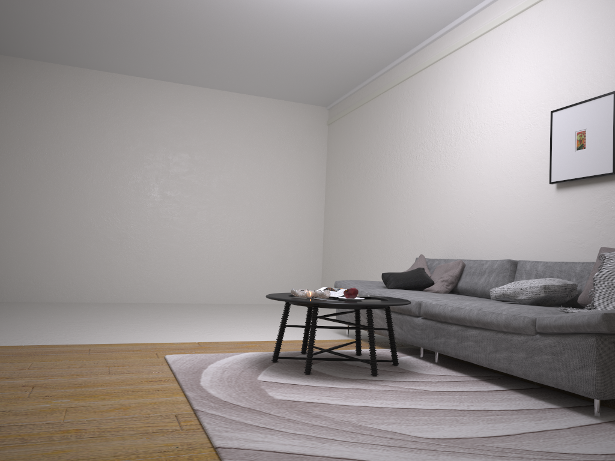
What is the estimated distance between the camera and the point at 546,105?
429 centimetres

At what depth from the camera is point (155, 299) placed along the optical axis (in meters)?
7.58

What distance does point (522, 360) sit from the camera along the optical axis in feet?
9.15

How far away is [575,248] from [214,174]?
5.45 metres

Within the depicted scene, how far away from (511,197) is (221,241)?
15.3ft

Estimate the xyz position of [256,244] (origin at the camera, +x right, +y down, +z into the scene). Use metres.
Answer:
(-1.11, 0.20, 8.17)

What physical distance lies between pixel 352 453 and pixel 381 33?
499cm

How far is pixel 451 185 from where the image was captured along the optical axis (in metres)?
5.44

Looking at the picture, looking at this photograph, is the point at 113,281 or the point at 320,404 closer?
the point at 320,404

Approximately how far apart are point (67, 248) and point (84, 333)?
124 inches

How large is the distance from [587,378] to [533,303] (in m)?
0.93

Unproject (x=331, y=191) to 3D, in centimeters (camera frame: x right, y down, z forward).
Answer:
(5, -63, 839)

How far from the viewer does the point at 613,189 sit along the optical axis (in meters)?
3.67

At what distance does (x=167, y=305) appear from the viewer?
734 centimetres

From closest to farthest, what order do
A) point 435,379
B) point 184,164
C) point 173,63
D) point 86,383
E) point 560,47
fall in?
point 86,383
point 435,379
point 560,47
point 173,63
point 184,164

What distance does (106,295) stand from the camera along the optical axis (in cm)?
734

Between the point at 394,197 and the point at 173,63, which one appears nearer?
the point at 394,197

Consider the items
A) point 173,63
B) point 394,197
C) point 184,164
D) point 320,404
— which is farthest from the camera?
point 184,164

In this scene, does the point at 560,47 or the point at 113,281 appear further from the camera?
the point at 113,281

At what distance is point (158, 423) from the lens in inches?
83.5

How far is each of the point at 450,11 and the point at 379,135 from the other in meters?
2.01

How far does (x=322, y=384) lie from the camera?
2863 millimetres

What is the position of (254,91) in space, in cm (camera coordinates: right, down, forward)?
(-112, -211, 804)
